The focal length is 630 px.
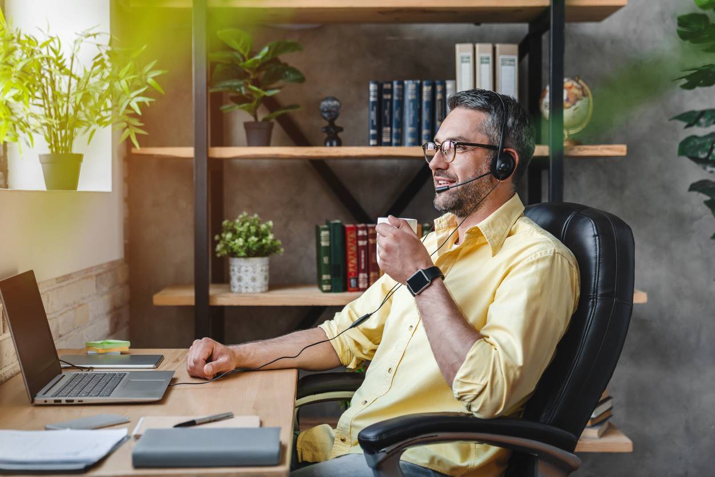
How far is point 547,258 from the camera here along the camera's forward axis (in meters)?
1.26

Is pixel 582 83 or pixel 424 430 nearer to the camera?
pixel 424 430

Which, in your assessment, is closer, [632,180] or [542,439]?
[542,439]

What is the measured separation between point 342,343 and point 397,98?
3.14 ft

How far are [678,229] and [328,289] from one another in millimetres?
1458

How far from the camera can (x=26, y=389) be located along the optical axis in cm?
123

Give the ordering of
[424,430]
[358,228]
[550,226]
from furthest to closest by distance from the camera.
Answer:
[358,228]
[550,226]
[424,430]

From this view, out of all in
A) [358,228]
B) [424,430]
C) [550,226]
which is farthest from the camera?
[358,228]

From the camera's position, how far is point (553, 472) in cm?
117

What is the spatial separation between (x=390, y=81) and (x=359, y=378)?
1129 millimetres

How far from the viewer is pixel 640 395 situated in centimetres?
259

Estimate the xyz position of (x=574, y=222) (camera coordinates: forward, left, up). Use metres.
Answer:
(1.35, -0.47, 0.03)

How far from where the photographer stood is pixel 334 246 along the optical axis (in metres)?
2.21

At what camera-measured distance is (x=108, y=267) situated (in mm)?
2213

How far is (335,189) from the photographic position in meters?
2.47

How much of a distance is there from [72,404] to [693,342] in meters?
2.36

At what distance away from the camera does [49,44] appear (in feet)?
6.24

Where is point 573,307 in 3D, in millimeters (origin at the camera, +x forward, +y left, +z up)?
(1267, -437, -139)

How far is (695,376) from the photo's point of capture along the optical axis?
8.48 feet

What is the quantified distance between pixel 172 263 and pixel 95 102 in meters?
0.80

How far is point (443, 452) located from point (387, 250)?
43 cm

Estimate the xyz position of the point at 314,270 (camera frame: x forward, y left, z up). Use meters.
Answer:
(2.53, 0.17, -0.13)

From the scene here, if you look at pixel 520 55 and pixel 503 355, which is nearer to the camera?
pixel 503 355
